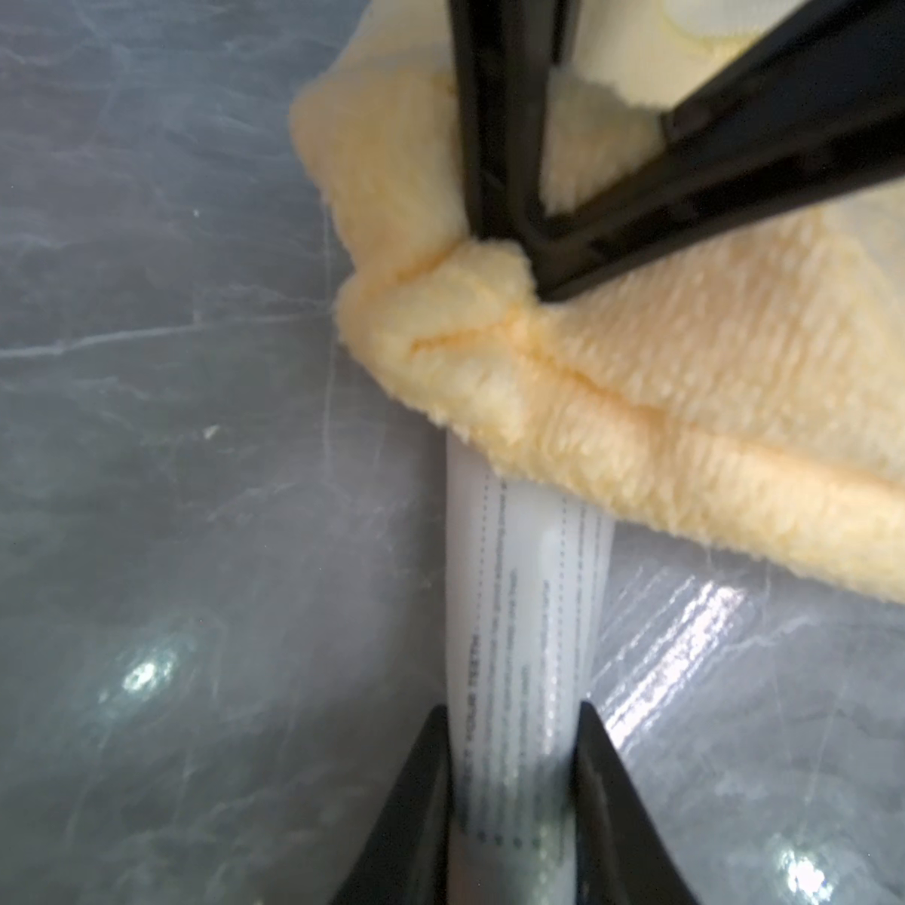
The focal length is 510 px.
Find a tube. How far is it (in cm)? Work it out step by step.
Pixel: (528, 595)
Endpoints: (445, 668), (591, 669)
Apparent span = sqrt((591 - 445)**2 + (669 - 668)**2) = 146 px
Physical span ~ 2.5 cm
Distance from the camera = focal length * physical span / apparent span = 510 * 2.5 / 146 = 8.7 cm
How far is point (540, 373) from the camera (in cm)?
7.6
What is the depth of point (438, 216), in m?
0.07
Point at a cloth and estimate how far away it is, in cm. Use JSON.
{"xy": [786, 392], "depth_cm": 6.4}
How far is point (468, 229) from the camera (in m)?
0.07
